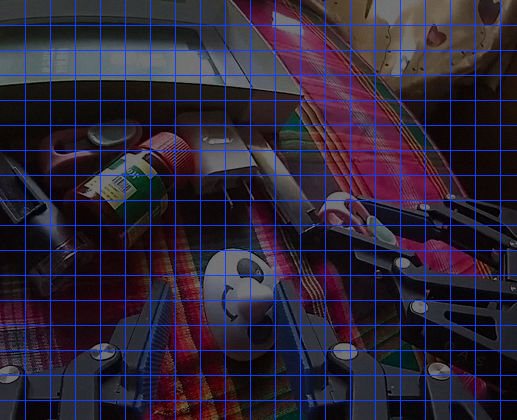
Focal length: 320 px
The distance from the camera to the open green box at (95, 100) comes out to 0.13m.
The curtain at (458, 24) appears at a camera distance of 0.48m.
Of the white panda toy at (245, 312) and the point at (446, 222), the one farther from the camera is the point at (446, 222).
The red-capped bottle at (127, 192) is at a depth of 0.11m.
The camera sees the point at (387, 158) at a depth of 0.27m.
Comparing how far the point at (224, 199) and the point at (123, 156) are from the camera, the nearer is the point at (123, 156).
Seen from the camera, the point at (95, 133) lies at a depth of 0.13m.
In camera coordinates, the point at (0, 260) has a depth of 0.10m.
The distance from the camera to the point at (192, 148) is 0.15m.
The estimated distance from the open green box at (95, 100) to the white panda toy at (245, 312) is 0.11m.
